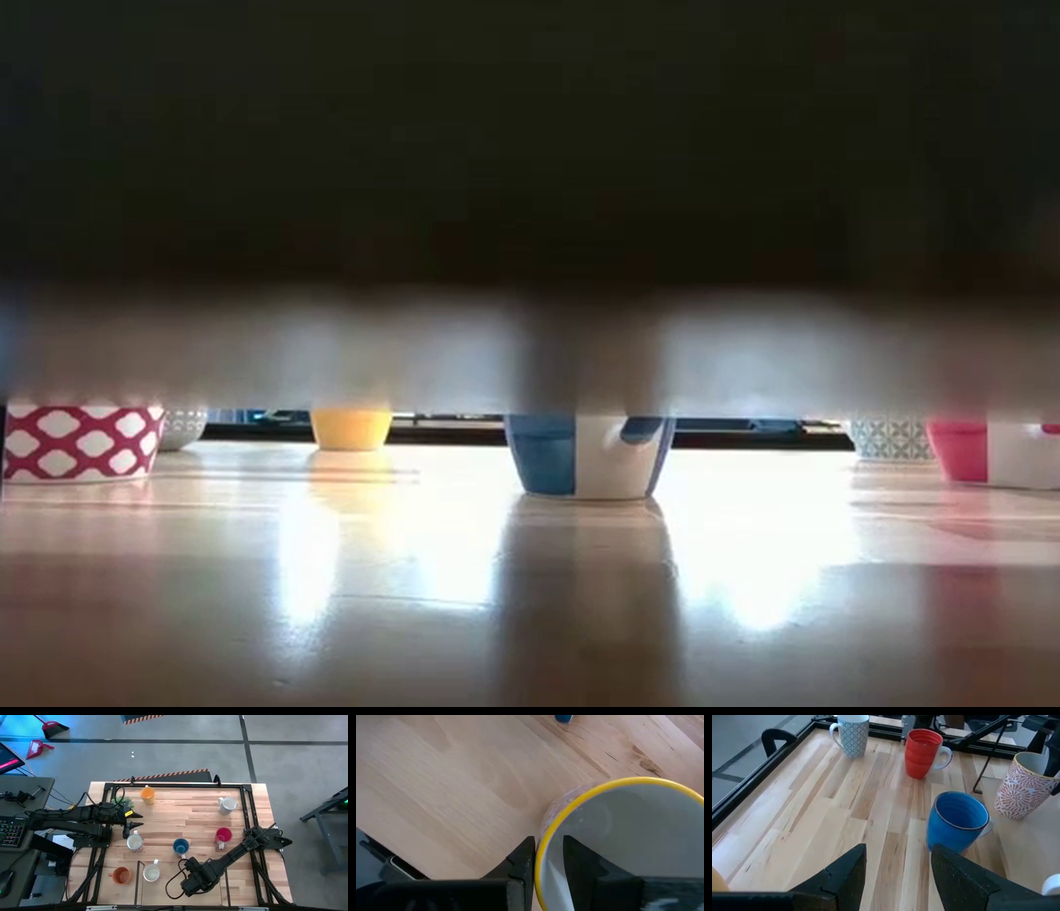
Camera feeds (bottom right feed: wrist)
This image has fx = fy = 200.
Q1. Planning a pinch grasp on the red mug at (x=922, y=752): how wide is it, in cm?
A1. ~11.6 cm

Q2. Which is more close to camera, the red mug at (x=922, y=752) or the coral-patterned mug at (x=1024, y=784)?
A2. the coral-patterned mug

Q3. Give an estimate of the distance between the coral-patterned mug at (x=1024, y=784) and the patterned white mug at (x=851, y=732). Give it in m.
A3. ~0.405 m

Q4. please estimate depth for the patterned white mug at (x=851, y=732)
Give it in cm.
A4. ~52.0 cm

